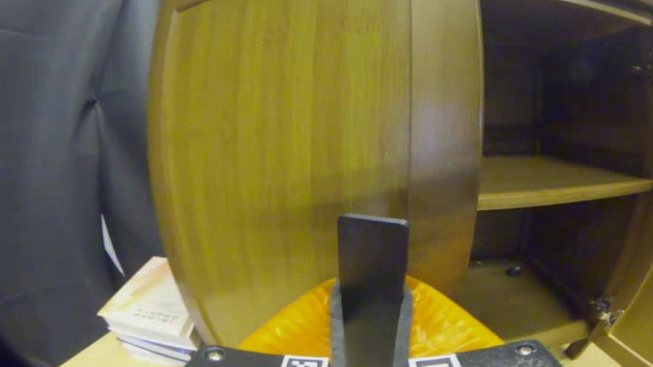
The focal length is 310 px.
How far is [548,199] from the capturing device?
0.254 meters

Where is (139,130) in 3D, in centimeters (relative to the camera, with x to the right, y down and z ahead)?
(-61.1, -16.4, 83.6)

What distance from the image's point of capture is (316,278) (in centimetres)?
19.3

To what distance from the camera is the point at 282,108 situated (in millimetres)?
177

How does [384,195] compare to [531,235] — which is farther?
[531,235]

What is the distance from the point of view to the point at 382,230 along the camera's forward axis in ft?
0.393

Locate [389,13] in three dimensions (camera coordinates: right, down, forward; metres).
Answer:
(0.033, -0.104, 0.138)

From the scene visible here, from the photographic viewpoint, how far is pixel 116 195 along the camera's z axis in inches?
33.02

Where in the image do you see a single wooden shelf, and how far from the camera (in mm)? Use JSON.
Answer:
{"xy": [557, 182], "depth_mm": 288}

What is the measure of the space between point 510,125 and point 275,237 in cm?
56.7

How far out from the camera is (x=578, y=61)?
0.344m

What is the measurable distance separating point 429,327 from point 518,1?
341 mm

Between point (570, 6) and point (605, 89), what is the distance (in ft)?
0.646

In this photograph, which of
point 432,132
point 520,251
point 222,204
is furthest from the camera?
point 520,251

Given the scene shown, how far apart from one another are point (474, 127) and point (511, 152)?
533 mm

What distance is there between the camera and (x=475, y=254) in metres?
0.639

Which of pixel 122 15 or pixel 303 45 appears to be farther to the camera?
pixel 122 15

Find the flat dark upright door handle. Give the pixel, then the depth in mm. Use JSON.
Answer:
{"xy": [372, 281], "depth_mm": 125}

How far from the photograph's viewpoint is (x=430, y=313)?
0.108 metres
